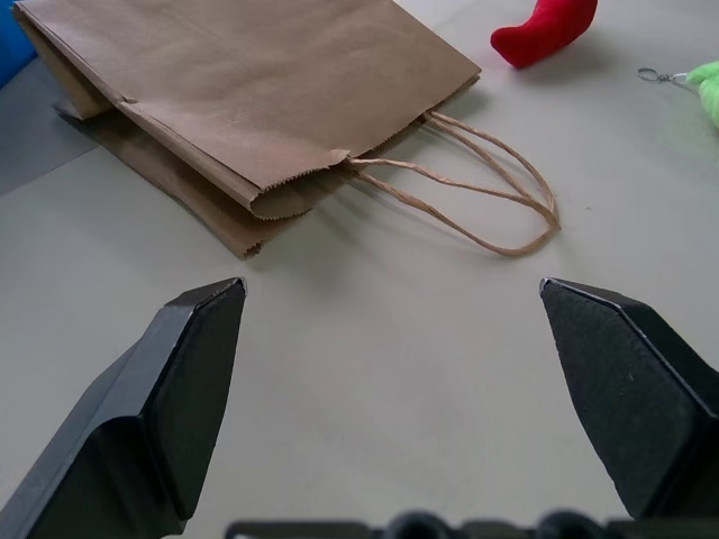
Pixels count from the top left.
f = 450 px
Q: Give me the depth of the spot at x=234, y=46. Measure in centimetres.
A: 23.1 cm.
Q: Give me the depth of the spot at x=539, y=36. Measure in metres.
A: 0.289 m.
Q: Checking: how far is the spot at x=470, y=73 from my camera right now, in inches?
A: 10.8 in.
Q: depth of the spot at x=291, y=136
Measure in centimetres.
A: 21.2 cm.
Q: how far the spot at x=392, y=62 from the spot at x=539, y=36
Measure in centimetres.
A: 10.9 cm.
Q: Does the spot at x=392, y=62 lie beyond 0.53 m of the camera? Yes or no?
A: No.
